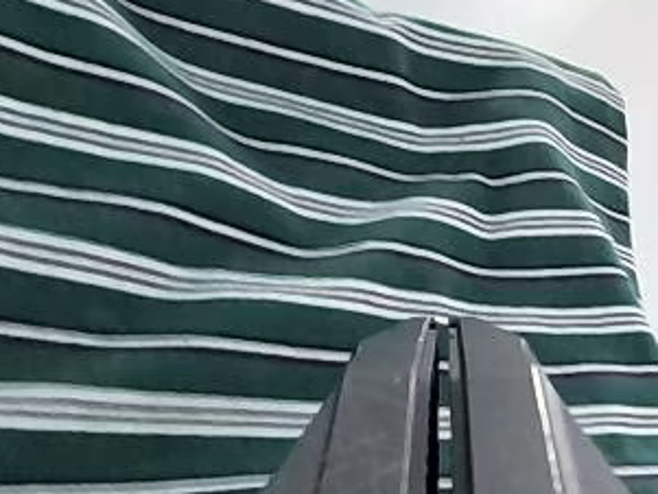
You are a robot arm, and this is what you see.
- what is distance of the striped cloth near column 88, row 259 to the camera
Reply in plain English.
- The camera is 17.4 centimetres from the striped cloth near column 88, row 259.
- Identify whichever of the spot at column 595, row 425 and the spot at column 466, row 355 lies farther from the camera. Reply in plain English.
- The spot at column 595, row 425 sits farther back.
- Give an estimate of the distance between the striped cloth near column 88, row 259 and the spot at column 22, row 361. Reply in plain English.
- Around 2.8 centimetres.
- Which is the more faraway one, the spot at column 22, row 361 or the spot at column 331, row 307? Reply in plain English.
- I'd go with the spot at column 331, row 307.
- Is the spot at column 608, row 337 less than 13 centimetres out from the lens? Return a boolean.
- false
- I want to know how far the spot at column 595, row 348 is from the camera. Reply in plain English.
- Close to 20.9 centimetres.
